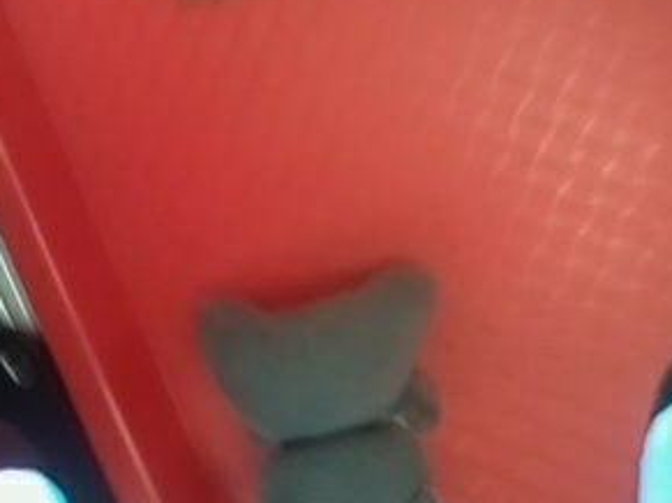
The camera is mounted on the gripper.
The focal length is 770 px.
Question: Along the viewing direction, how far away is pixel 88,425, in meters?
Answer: It's 0.19 meters away.

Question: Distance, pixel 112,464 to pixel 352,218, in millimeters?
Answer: Close to 86 millimeters.

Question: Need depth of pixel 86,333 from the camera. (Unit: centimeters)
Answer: Its depth is about 19 centimeters.

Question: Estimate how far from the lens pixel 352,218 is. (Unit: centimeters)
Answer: It's 19 centimeters away.

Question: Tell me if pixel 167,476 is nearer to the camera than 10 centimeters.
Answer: nope

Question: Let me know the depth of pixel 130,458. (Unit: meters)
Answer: Its depth is about 0.19 meters.

